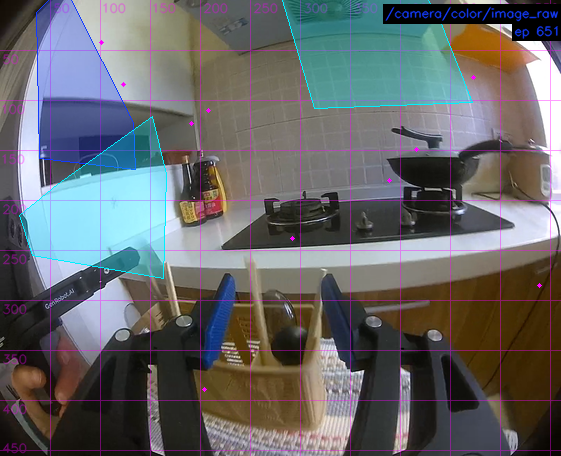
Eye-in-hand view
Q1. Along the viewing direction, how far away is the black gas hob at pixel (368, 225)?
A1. Approximately 0.421 m

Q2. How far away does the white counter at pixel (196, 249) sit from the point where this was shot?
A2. Approximately 0.494 m

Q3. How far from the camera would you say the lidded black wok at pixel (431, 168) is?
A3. Approximately 0.425 m

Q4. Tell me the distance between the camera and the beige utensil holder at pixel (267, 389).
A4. Approximately 0.131 m

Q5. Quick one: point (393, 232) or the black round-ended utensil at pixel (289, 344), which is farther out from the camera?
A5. Point (393, 232)

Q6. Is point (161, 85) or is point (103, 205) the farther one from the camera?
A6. Point (161, 85)

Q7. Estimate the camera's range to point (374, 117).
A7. Approximately 0.729 m

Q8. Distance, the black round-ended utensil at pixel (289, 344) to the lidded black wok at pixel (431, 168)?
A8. Approximately 0.517 m

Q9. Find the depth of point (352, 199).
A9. Approximately 0.829 m

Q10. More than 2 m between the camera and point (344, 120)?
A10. No

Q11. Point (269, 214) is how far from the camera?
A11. Approximately 0.674 m

